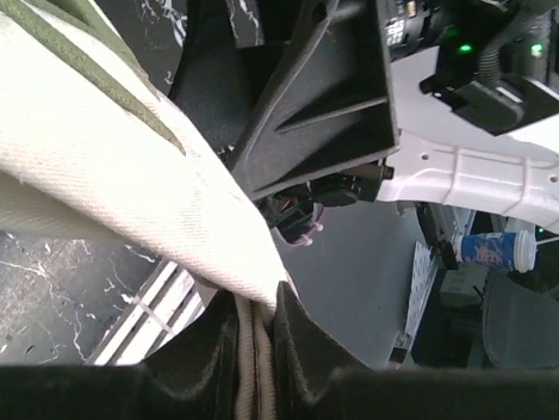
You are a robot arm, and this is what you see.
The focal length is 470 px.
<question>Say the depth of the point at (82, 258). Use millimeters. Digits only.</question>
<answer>373</answer>
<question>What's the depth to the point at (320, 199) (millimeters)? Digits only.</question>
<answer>498</answer>
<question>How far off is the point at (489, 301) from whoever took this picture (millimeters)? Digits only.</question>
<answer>1868</answer>
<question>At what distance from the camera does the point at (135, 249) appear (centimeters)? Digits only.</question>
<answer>41.6</answer>
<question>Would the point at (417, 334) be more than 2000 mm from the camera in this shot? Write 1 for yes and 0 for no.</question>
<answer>0</answer>
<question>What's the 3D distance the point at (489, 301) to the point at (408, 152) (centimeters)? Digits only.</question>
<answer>162.0</answer>
